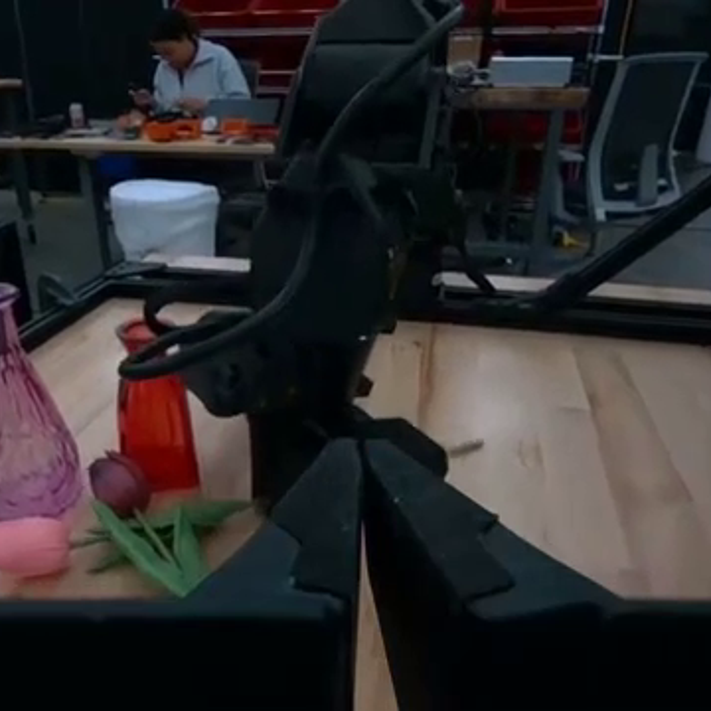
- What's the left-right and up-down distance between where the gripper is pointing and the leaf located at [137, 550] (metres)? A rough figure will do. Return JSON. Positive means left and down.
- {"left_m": 0.11, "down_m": 0.17}
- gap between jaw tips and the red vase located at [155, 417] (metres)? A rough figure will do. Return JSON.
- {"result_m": 0.32}
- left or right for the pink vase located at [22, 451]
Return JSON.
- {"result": "left"}
